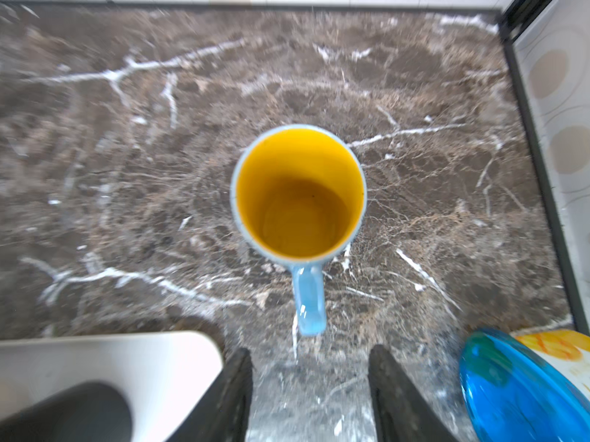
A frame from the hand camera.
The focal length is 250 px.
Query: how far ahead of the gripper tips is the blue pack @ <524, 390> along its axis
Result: around 4.4 cm
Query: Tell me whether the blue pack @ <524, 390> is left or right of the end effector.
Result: right
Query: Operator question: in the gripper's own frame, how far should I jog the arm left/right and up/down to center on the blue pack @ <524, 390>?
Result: 15.6 cm right; 9.7 cm down
